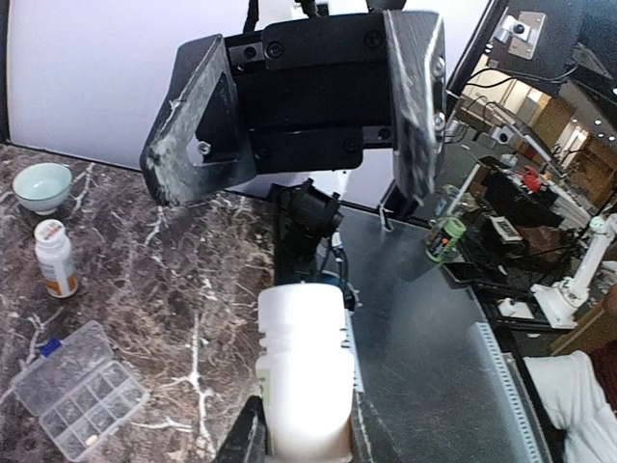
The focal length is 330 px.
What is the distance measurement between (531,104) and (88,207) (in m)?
5.257

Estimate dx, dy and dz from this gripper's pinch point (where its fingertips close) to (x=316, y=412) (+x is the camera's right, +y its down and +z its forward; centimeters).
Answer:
(0.1, -0.9, -1.8)

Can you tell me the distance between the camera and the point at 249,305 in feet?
1.620

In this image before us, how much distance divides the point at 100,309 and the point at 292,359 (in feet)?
1.373

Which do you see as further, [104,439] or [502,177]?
[502,177]

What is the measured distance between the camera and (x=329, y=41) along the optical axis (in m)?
0.115

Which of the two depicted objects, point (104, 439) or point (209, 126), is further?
point (104, 439)

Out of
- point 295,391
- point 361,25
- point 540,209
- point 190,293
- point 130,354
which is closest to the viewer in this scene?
point 295,391

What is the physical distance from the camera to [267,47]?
0.119 m

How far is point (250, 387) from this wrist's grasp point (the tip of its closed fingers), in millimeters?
340

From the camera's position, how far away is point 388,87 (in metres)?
0.126

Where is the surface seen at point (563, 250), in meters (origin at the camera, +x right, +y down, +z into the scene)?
(2.992, 0.199, 2.944)

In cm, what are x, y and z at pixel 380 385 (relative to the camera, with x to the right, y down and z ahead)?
(12.1, 23.1, 45.6)

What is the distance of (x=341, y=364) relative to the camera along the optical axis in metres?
0.083

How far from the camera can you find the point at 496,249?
8.666 feet

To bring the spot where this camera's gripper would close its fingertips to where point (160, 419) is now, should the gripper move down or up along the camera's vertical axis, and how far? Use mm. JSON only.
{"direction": "down", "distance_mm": 161}

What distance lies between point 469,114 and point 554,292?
56.8 cm

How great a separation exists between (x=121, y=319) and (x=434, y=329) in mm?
543

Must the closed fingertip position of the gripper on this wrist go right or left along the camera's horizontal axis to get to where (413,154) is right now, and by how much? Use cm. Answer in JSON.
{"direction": "right", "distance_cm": 2.1}

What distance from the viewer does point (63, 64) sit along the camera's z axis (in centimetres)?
52.9

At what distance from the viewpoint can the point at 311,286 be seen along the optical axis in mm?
90

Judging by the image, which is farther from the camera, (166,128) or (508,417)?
(508,417)

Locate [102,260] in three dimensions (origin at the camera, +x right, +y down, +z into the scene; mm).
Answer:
(-306, 43, 448)

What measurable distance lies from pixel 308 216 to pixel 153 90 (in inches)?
16.87

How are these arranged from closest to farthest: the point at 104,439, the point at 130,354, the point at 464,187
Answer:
the point at 104,439
the point at 130,354
the point at 464,187

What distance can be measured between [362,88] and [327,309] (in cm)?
9.3

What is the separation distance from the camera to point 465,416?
451 mm
